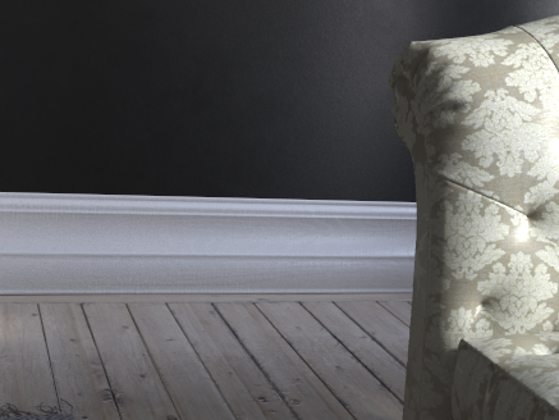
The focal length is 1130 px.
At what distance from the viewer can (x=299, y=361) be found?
10.6 ft

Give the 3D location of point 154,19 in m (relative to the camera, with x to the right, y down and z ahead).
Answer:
(-0.41, -0.62, 3.71)

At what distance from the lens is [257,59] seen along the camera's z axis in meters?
3.82

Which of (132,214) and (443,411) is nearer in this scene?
(443,411)

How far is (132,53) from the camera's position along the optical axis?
3.72 meters

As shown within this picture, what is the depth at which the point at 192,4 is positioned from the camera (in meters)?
3.74

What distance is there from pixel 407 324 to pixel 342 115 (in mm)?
774

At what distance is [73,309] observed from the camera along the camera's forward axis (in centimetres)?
361

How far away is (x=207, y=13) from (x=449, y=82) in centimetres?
178

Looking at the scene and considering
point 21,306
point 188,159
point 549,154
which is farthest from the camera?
point 188,159

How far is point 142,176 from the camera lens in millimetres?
3802

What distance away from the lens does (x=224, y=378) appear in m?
3.04

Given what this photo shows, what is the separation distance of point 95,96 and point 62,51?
0.58 feet

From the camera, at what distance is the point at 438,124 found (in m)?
2.10

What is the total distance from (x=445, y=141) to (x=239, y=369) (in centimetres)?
125

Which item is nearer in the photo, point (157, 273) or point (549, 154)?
point (549, 154)

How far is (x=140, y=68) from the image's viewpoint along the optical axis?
147 inches

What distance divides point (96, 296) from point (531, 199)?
2015mm

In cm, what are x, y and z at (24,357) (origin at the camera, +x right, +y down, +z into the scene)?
(-68, 39, 310)

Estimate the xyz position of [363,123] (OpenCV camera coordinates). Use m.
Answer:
(0.30, -0.30, 3.97)

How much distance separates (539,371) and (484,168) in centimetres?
42

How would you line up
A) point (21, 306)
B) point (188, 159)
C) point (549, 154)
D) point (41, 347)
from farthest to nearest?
point (188, 159), point (21, 306), point (41, 347), point (549, 154)

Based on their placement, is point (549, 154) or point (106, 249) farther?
point (106, 249)
